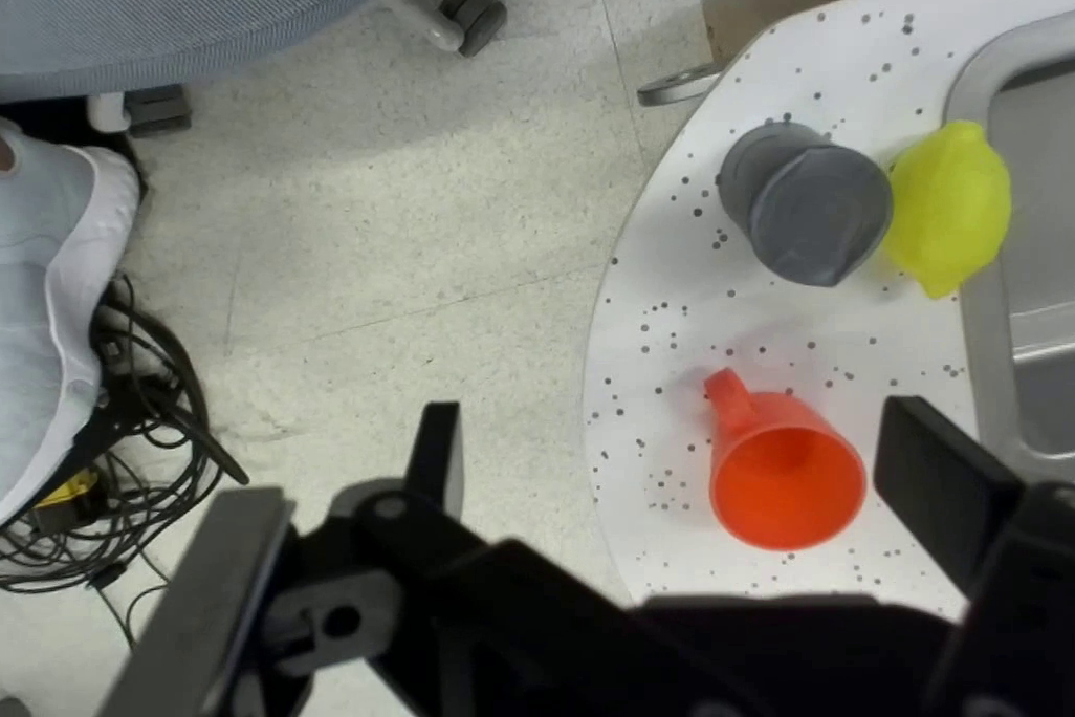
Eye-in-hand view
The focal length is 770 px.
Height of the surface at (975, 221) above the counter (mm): 39
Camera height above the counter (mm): 298
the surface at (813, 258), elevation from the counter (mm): 69
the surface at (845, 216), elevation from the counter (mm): 69
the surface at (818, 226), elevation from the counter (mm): 69
